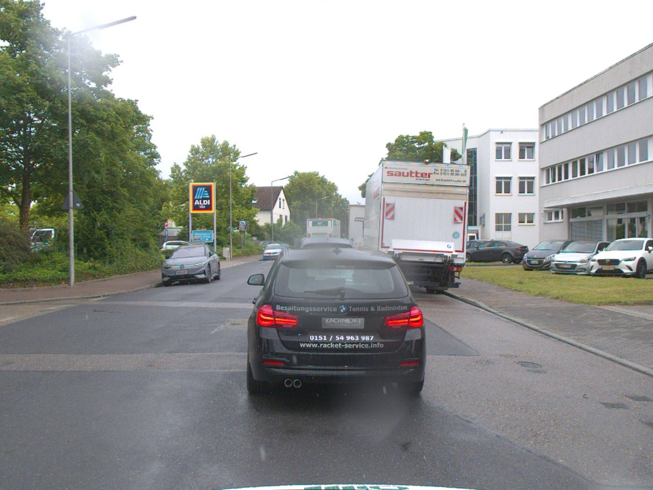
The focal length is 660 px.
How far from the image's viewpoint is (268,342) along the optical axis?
5.82 metres

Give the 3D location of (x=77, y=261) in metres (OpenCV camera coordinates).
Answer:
(-9.03, 0.59, 23.83)

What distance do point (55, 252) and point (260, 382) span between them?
23329mm

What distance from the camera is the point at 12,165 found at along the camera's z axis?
2651cm

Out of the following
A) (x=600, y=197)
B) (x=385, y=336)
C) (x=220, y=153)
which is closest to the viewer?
(x=385, y=336)

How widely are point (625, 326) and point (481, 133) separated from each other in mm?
64094

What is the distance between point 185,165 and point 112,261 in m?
38.8

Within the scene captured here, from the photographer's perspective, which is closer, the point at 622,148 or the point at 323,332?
the point at 323,332

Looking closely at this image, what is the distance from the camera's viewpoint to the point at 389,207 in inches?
749

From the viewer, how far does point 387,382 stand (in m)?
5.78

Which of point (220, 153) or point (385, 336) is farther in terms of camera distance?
point (220, 153)

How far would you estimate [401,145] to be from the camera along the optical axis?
77.3 m

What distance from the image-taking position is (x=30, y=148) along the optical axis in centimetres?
2294

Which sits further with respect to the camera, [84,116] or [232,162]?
[232,162]

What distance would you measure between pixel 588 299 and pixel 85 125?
1822 cm

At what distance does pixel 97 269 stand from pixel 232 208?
40.3m

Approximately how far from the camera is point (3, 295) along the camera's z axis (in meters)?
19.8

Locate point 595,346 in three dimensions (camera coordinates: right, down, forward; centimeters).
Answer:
(427, 153, 1051)

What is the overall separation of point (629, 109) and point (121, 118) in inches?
1253

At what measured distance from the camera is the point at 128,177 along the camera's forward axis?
3264 centimetres

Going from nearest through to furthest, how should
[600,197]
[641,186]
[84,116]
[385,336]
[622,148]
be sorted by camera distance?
[385,336] < [84,116] < [641,186] < [600,197] < [622,148]

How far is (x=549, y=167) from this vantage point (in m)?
56.0

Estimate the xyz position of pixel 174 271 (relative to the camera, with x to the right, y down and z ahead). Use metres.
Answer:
(-5.95, 1.00, 25.71)
